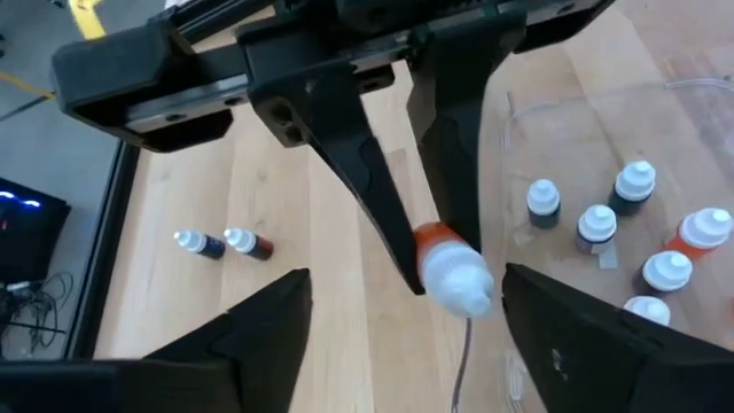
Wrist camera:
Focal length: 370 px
Sweeping across the picture rightward, which of the small orange bottle located at <454, 273> or the white cap located at <598, 221> gets touched last?
Answer:
The white cap
If a box is put right beside the small orange bottle located at <454, 273> on its left-hand side in the picture, is it horizontally closer to the white-capped bottle located at <633, 188> than the small orange bottle located at <454, 273> is?
Answer:
No
If the image were cropped to keep only x >= width / 2, would the white cap located at <598, 221> be cut out?
Answer:
No
Does reaching the small orange bottle located at <454, 273> with the camera take a longer move than reaching the white-capped bottle located at <633, 188>?
Answer:
No
Towing the small orange bottle located at <454, 273> and the white-capped bottle located at <633, 188> away from the lens together, is the white-capped bottle located at <633, 188> the trailing one?
Answer:
No
